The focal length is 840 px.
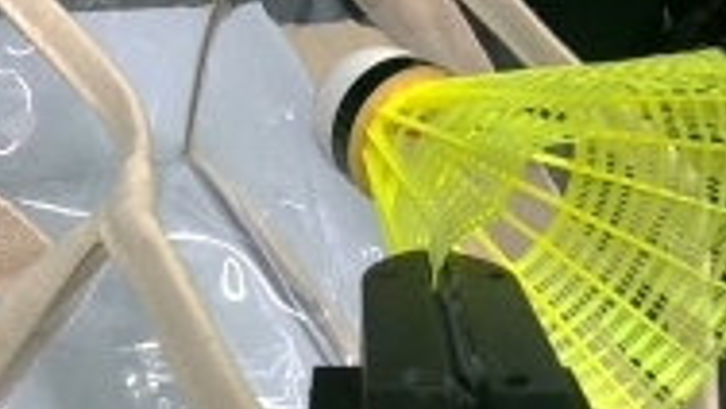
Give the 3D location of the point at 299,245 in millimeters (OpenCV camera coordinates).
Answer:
(-31, 20, 406)

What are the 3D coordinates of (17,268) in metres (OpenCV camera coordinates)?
(-0.074, 0.014, 0.179)

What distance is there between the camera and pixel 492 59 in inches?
9.83

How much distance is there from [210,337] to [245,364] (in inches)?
9.14

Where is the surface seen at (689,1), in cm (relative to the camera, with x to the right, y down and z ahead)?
(63.4, -39.1, 166.2)

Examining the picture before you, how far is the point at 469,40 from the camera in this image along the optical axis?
0.842ft

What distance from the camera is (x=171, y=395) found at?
33.0 cm

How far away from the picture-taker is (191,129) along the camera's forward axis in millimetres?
420

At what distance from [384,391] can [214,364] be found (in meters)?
0.05

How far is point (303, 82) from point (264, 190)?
0.302 feet

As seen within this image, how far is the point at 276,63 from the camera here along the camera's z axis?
49.0cm

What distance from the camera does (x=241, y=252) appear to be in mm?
389

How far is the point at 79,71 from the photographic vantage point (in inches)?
7.08

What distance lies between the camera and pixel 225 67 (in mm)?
470

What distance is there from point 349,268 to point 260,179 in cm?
6.5

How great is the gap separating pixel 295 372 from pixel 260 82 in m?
0.18

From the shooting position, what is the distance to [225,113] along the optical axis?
17.56 inches
